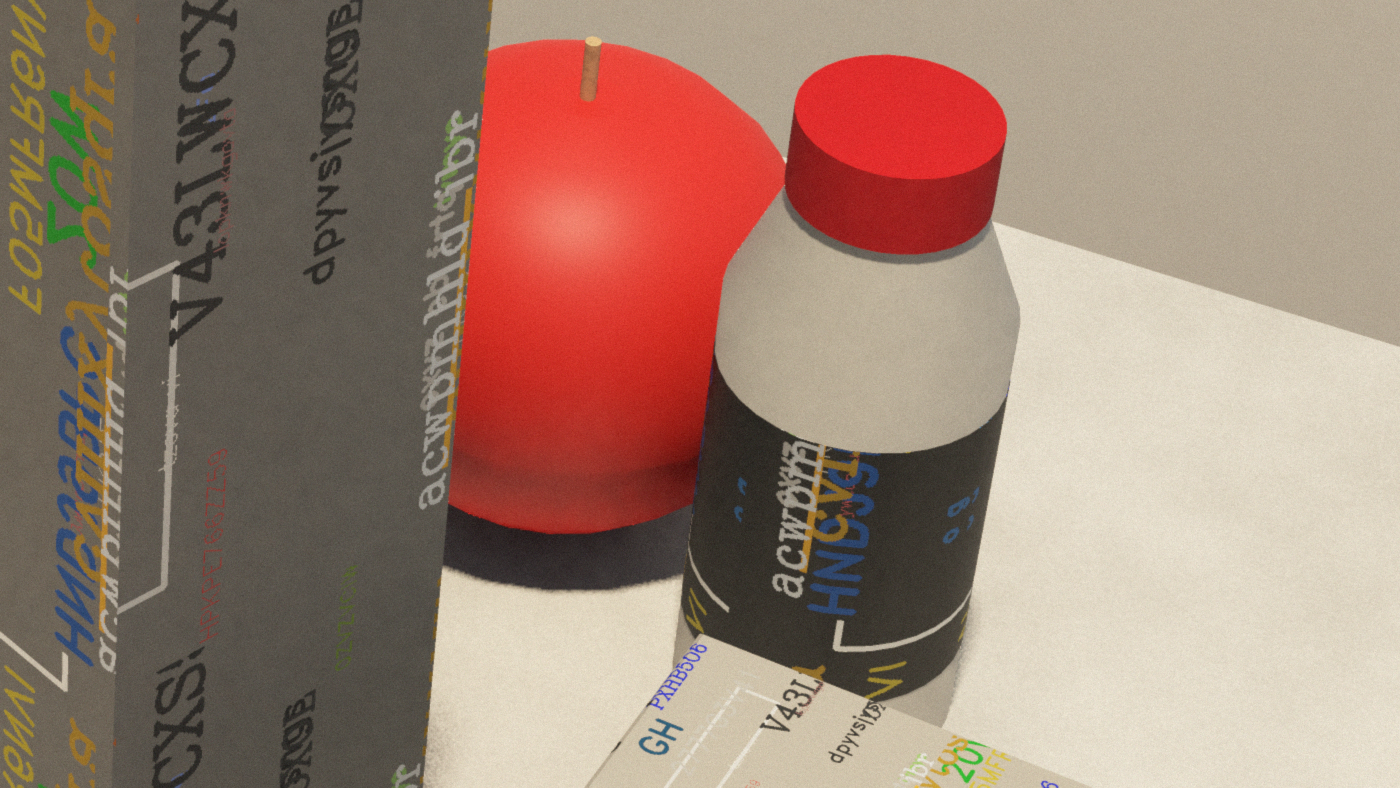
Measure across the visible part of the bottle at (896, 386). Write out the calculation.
Actual size ~ 4.3 cm
Endpoints: (713, 353), (1005, 406)
Size in pixels = sqrt((1005 - 713)**2 + (406 - 353)**2) = 297 px
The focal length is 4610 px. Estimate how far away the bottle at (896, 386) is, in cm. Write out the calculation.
Distance = focal length * actual size / size in pixels = 4610 * 4.3 / 297 = 66.7 cm
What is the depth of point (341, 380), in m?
0.574
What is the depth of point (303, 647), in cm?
59.8
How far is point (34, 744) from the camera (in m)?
0.593
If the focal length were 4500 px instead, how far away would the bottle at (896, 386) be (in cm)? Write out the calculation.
Distance = focal length * actual size / size in pixels = 4500 * 4.3 / 297 = 65.2 cm
